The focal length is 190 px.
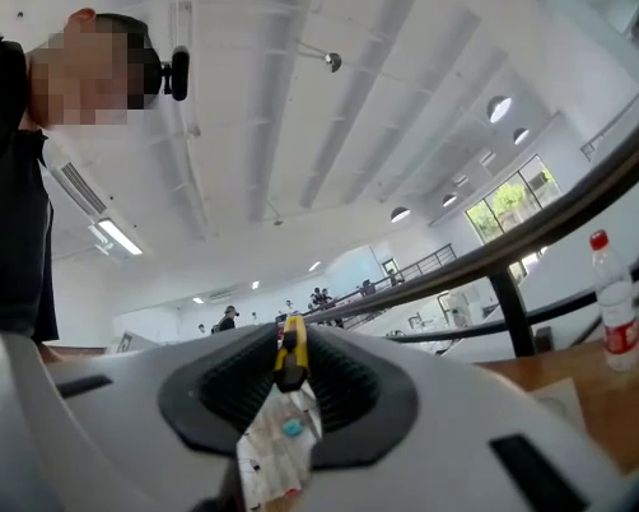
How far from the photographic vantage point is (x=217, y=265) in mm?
4119

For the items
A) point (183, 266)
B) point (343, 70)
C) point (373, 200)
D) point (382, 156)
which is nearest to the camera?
point (343, 70)

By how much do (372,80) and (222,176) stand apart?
310.3 centimetres

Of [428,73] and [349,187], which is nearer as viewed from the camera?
[428,73]

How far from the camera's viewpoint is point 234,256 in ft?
14.183

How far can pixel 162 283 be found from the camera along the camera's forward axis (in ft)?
11.594

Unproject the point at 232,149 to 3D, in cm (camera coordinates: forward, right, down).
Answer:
(263.9, -139.9, -172.0)

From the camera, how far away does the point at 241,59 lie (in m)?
1.468

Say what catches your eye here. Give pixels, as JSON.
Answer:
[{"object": "white printed tag", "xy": [278, 450]}]

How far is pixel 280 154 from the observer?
3257 mm

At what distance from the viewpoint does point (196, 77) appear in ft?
4.265

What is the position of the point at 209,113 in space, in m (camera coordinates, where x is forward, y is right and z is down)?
(1.908, -1.445, -1.887)

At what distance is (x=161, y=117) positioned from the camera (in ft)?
5.002

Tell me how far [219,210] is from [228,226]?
2.215ft

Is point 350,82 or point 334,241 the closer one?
point 350,82

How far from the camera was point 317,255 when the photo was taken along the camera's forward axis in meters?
5.140

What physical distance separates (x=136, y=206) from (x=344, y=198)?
5198 millimetres

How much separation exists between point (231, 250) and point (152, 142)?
2945mm
